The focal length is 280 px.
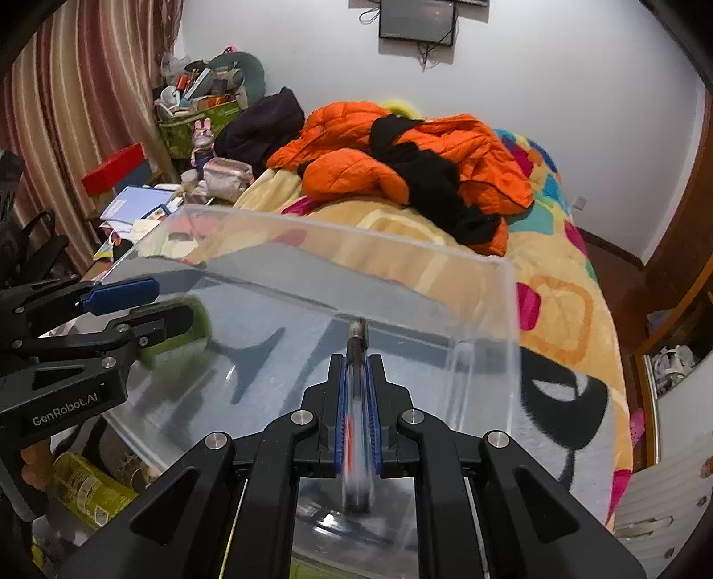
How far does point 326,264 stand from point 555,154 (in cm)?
179.0

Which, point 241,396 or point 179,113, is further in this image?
point 179,113

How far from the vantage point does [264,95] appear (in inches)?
55.39

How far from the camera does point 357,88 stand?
1287 millimetres

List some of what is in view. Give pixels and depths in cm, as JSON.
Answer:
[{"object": "bed", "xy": [556, 311], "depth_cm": 38.9}]

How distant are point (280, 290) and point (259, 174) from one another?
790mm

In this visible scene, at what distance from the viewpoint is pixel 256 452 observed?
2.48 inches

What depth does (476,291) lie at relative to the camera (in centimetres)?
15.6

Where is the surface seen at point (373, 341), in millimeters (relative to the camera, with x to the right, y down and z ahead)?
(16, 32, 190)

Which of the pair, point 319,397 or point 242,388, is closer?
point 319,397

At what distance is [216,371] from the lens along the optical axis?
173 millimetres

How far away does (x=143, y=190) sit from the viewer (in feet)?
2.23

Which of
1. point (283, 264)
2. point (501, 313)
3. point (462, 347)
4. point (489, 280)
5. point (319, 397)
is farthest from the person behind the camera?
point (283, 264)

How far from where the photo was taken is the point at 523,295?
1.404 ft

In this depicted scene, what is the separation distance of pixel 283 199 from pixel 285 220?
509mm

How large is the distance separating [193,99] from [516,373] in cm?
192.7

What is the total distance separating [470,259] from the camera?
14.5 centimetres

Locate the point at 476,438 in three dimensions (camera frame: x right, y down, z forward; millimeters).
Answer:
(37, 43, 68)
